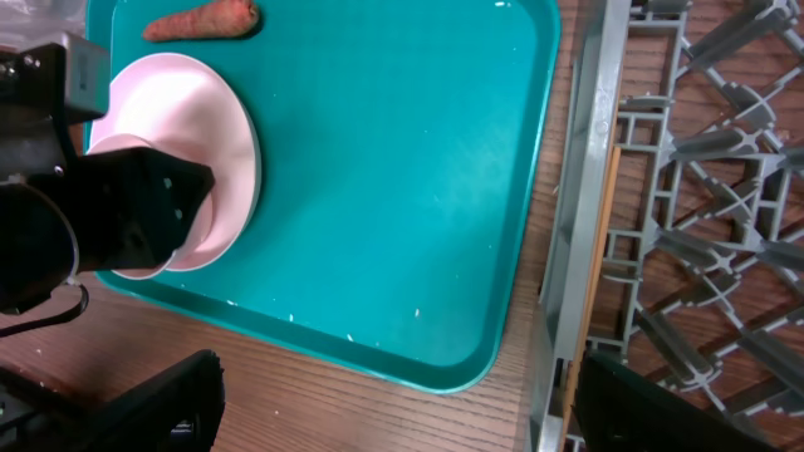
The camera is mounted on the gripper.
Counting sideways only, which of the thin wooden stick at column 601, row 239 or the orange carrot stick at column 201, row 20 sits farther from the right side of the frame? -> the orange carrot stick
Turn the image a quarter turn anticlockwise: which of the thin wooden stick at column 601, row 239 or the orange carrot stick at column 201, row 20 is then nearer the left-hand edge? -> the orange carrot stick
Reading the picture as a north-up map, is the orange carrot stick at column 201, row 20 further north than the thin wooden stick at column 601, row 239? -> yes
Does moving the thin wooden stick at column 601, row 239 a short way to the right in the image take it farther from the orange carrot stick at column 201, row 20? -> yes
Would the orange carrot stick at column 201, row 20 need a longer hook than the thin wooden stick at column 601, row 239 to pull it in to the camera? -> yes
